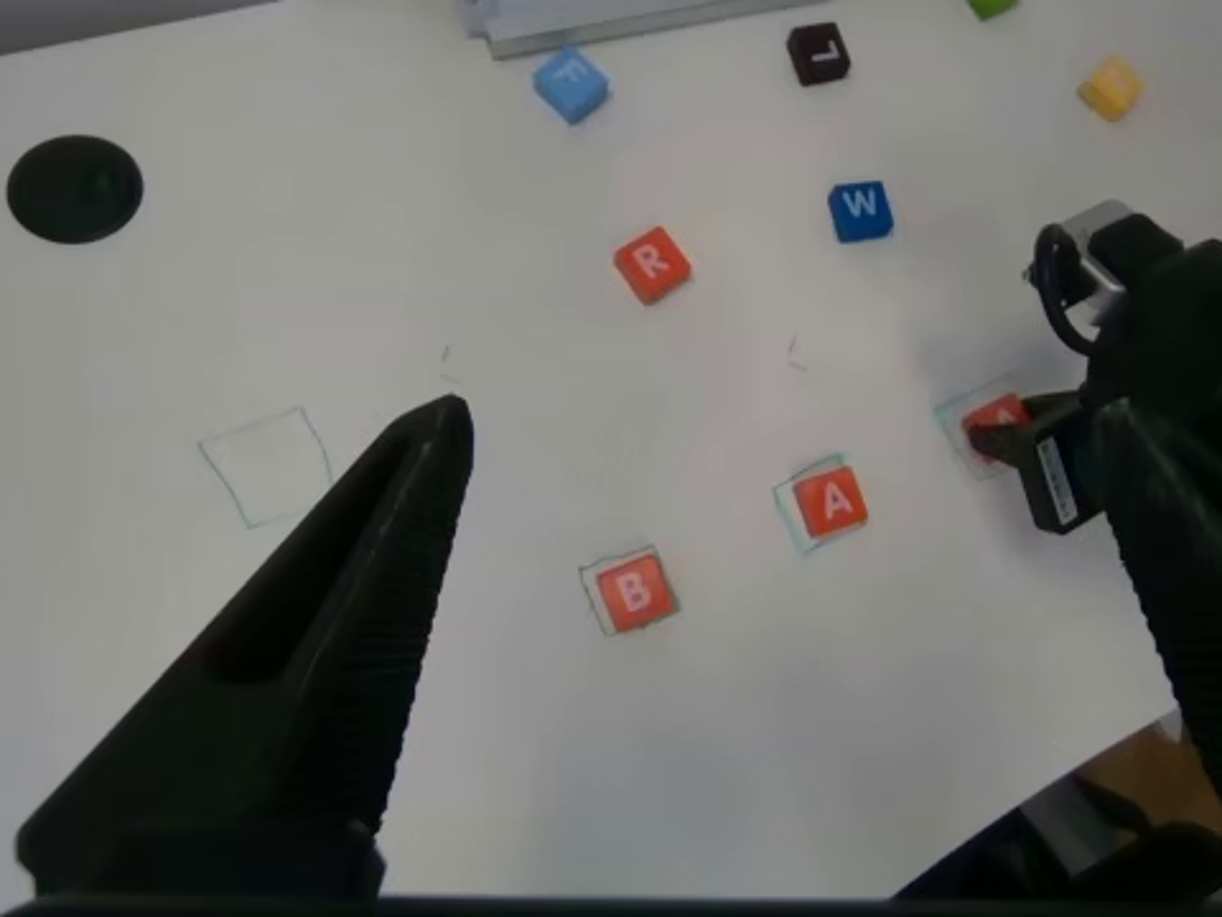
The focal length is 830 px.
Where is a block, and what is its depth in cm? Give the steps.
Position in the image: (568, 85)
Opposite edges: (549, 62), (596, 109)
Span in pixels = sqrt((596 - 549)^2 + (109 - 62)^2) = 66 px
Real span: about 3.5 cm
Distance from the camera = focal length * real span / span in pixels = 830 * 3.5 / 66 = 44.0 cm
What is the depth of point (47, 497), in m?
0.373
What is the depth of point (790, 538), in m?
0.436
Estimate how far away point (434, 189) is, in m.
0.439
